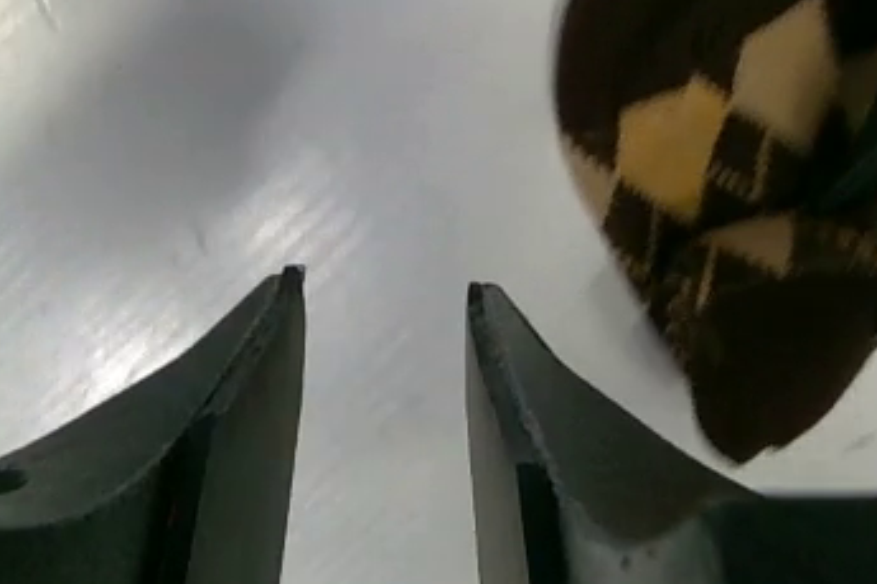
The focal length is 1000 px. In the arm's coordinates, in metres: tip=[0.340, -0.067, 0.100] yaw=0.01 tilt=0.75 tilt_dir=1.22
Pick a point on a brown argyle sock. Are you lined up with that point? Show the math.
Brown argyle sock: at (723, 49)
Where the gripper would land if it went straight down: (277, 184)
Gap right in the image: about 0.107 m
Gap up in the image: about 0.033 m
Image right, in the arm's axes = (cos(yaw), sin(yaw)) = (cos(0.01), sin(0.01)) = (1.000, 0.010)
Image up, in the arm's axes = (-sin(yaw), cos(yaw)) = (-0.010, 1.000)
Move = gap right * image right + gap up * image up = 0.107 * (1.000, 0.010) + 0.033 * (-0.010, 1.000) = (0.107, 0.034) m
Goal = tip + move = (0.340, -0.067) + (0.107, 0.034) = (0.447, -0.033) m
Distance to move = sqrt(0.107^2 + 0.034^2) = 0.112 m
Lined up (within 0.02 m)? 0.112 >= 0.02, so no
